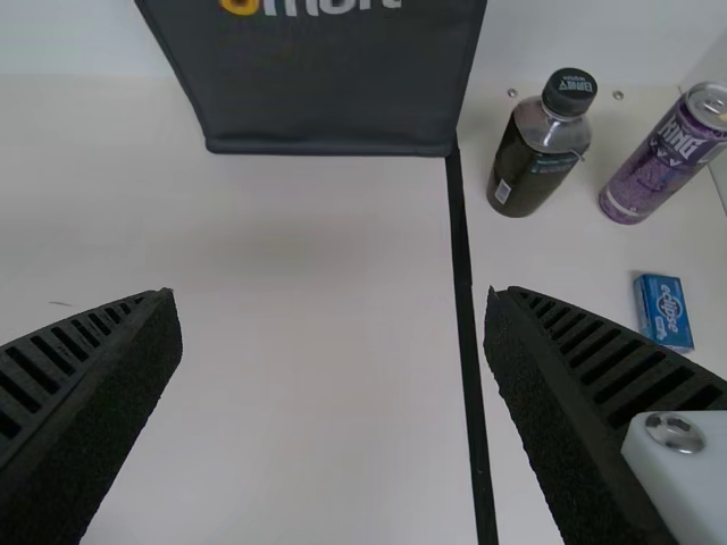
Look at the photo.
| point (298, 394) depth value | 43 centimetres |
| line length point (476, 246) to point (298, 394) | 25 centimetres |
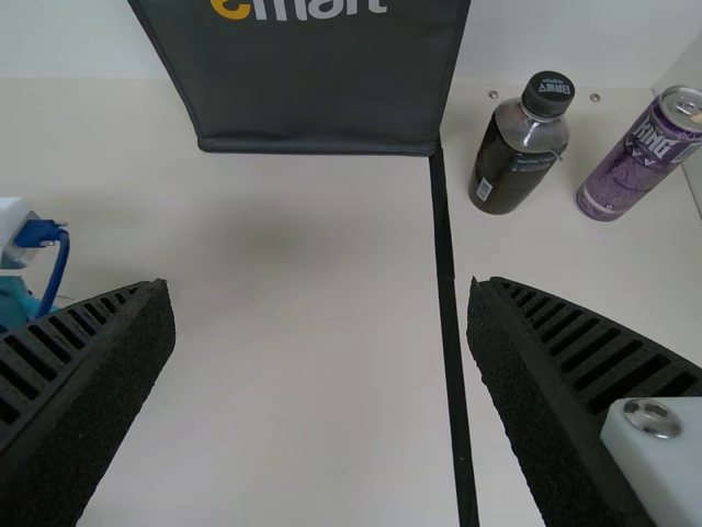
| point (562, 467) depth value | 7 centimetres |
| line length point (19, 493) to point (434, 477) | 39 centimetres |
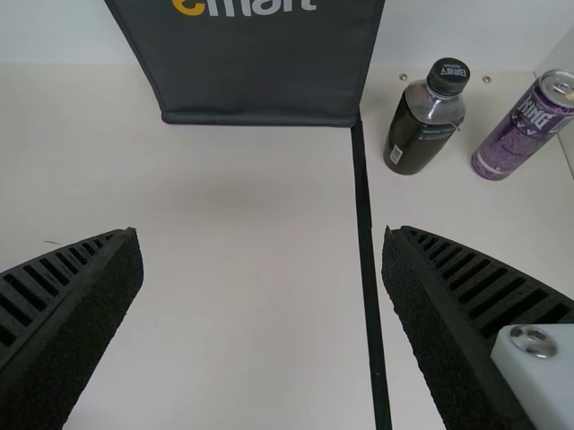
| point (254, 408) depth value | 38 centimetres |
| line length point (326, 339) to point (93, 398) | 27 centimetres |
